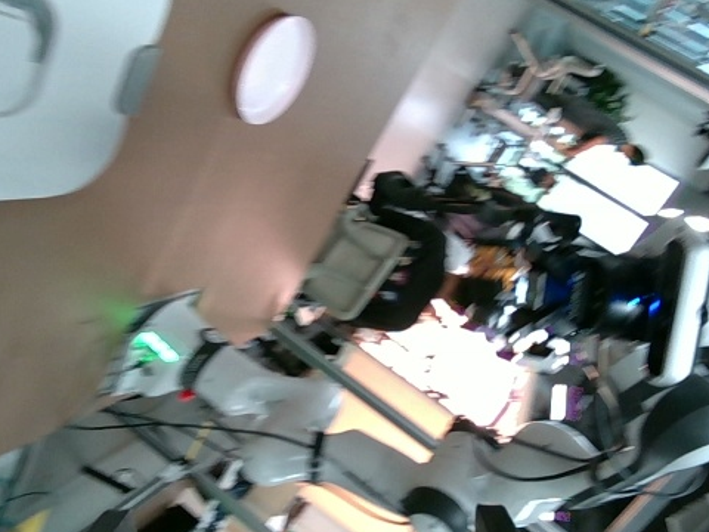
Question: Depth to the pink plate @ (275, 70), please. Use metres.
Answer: Approx. 0.926 m

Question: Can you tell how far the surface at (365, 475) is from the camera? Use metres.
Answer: Approx. 0.913 m

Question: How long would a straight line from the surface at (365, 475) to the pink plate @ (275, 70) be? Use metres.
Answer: Approx. 0.666 m

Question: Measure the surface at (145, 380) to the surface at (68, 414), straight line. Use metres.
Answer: Approx. 0.144 m

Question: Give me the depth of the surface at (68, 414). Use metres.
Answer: Approx. 1.007 m

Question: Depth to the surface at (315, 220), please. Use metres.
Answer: Approx. 1.504 m

